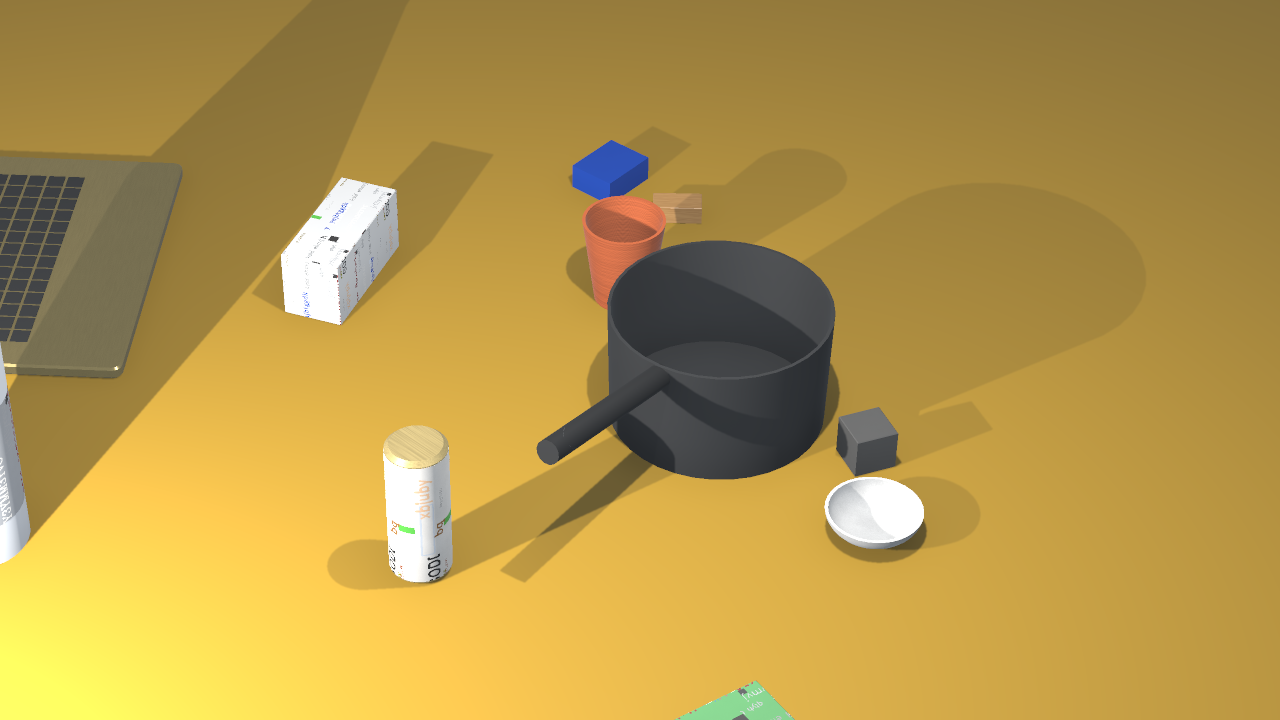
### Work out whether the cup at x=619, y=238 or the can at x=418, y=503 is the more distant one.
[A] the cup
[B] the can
A

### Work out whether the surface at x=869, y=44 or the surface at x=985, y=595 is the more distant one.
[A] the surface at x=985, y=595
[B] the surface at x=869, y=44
B

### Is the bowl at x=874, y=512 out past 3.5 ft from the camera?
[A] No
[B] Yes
B

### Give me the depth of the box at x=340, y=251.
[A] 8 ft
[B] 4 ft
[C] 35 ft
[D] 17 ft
A

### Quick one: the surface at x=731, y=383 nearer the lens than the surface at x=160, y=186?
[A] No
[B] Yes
B

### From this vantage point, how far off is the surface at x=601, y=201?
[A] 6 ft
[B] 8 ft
B

